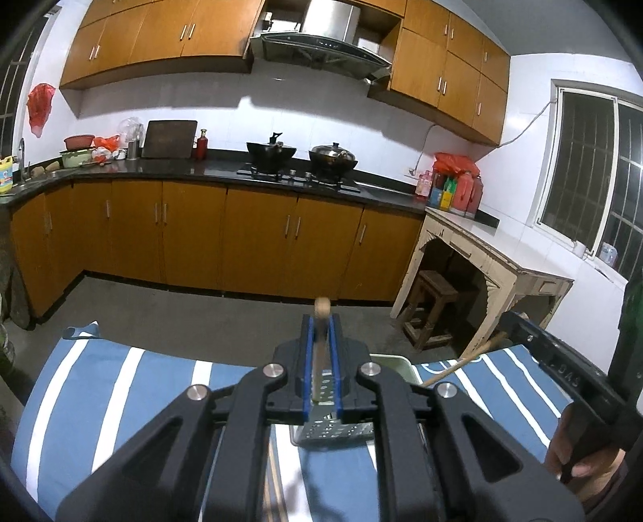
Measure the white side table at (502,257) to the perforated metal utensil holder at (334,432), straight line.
94.9 cm
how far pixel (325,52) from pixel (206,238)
132.6 cm
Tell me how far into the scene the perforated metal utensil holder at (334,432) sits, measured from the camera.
26.3 cm
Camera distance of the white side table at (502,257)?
81.7 cm
